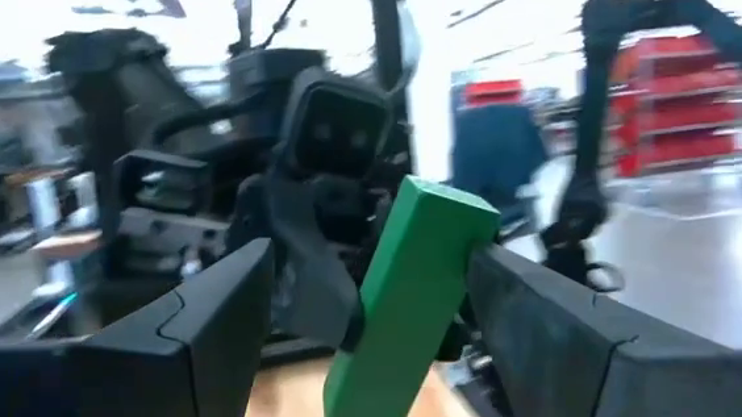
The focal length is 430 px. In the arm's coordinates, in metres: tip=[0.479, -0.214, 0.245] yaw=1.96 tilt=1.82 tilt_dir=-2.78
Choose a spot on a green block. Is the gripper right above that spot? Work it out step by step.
Green block: at (444, 221)
Going straight down, the gripper lands at: (380, 306)
Offset right in the image: about 0.017 m
Offset up in the image: about -0.001 m
Image right, in the arm's axes = (cos(yaw), sin(yaw)) = (cos(1.96), sin(1.96)) = (-0.379, 0.925)
Image up, in the arm's axes = (-sin(yaw), cos(yaw)) = (-0.925, -0.379)
Move = offset right * image right + offset up * image up = 0.017 * (-0.379, 0.925) + (-0.001) * (-0.925, -0.379) = (-0.006, 0.016) m
New position = tip + move = (0.479, -0.214) + (-0.006, 0.016) = (0.473, -0.198) m
Length of the move = sqrt((-0.006)^2 + 0.016^2) = 0.017 m
Lined up (within 0.02 m)? 0.017 < 0.02, so yes
